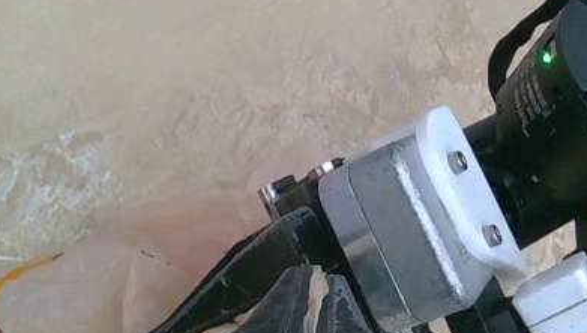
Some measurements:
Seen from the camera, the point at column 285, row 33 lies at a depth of 500 mm.
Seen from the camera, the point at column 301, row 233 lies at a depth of 196 mm.
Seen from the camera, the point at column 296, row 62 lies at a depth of 495 mm.
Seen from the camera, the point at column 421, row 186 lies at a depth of 145 mm.
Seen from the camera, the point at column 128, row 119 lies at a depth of 418 mm.
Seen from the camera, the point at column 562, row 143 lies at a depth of 198 mm.
